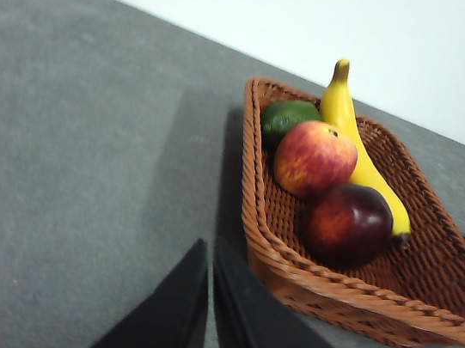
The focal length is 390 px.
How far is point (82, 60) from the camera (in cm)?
44.5
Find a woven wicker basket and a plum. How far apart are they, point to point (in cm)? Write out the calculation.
Woven wicker basket: at (334, 297), depth ≈ 22.0 cm
Plum: at (348, 223), depth ≈ 28.0 cm
Difference across the image ≈ 4.2 cm
Depth difference = 28.0 - 22.0 = 6.0 cm
Total distance = sqrt(difference across the image^2 + depth difference^2) = sqrt(4.2^2 + 6.0^2) = 7.3 cm
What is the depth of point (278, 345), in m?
0.069
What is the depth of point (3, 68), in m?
0.370
